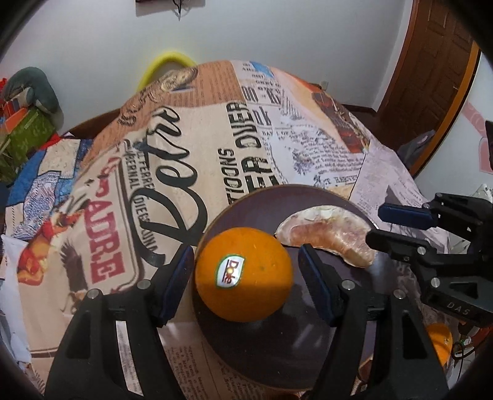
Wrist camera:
measured depth of the Dole sticker at (230, 272):
9.8 cm
width across the Dole sticker at (230, 272):
1.3 cm
est. distance the dark plate at (308, 345) to the segment at (330, 234):
10.3 cm
